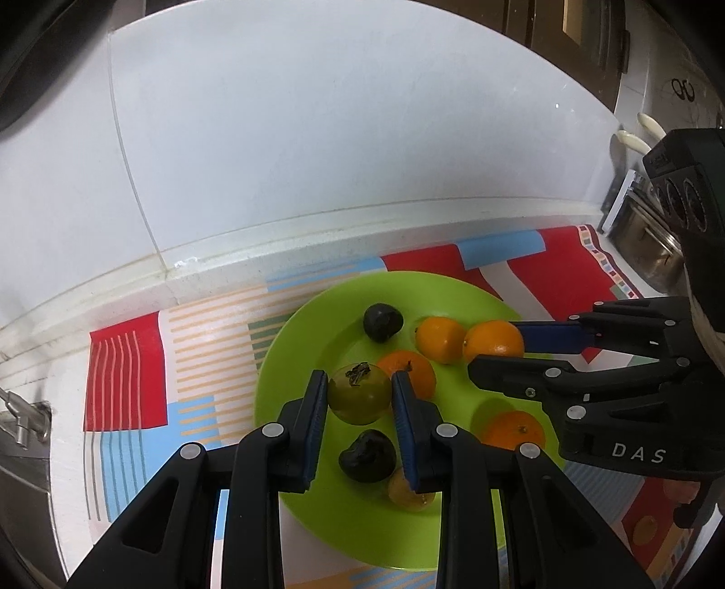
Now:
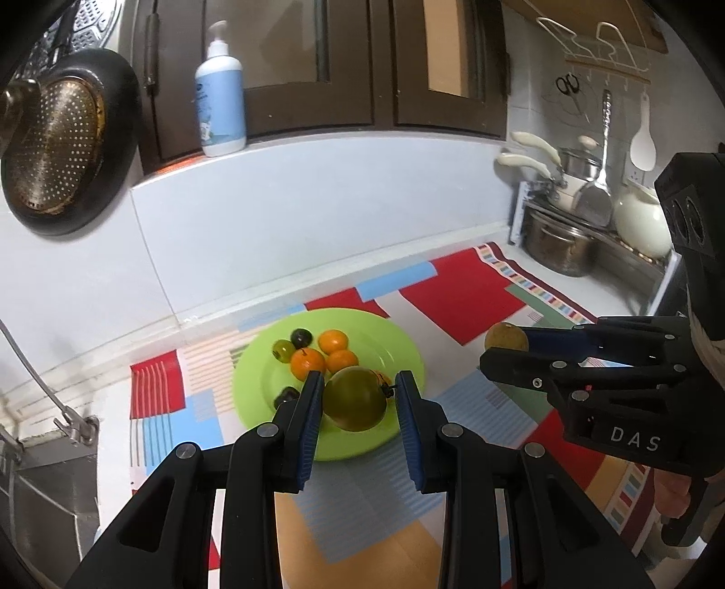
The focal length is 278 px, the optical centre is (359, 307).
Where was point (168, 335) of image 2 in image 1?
[148, 287]
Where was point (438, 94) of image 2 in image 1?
[567, 39]
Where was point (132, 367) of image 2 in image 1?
[93, 335]
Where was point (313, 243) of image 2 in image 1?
[412, 164]
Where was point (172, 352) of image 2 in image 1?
[152, 316]
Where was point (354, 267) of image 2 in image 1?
[457, 216]
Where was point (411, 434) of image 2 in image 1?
on the gripper
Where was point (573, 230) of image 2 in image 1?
[671, 238]
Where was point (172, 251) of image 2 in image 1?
[163, 140]
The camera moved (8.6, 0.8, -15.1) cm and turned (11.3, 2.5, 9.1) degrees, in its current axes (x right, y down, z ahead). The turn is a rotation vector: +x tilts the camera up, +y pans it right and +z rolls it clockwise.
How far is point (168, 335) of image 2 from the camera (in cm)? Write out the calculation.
Match in image 1: (148, 287)
Lens distortion: too large to triangulate
Depth by eye ≈ 32.3 cm
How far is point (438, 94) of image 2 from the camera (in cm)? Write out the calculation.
Match in image 1: (567, 39)
Lens distortion: too large to triangulate
Depth by eye ≈ 40.1 cm
